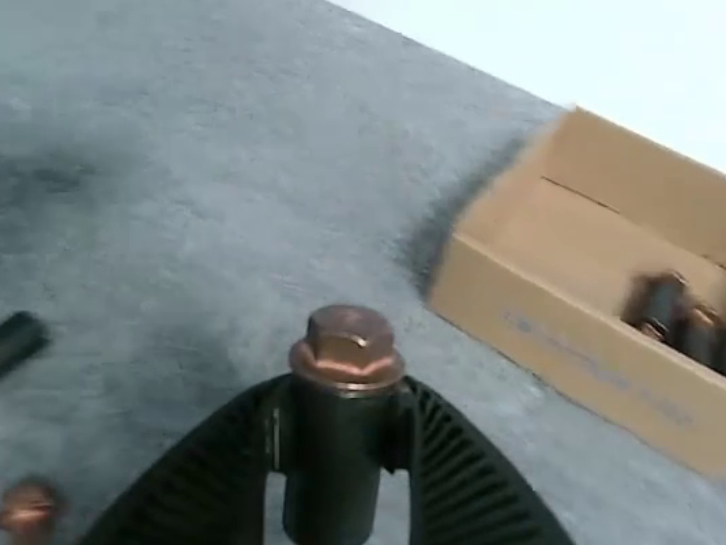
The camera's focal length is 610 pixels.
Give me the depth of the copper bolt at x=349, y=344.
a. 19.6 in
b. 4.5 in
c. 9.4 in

b.

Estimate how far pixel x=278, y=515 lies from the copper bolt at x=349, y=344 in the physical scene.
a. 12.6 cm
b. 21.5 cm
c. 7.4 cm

a.

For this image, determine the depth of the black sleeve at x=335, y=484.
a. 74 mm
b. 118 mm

b.

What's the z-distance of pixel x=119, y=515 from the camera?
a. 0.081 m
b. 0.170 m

a.

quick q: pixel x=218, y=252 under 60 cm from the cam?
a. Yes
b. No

a.

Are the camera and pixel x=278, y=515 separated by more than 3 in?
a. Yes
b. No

a.

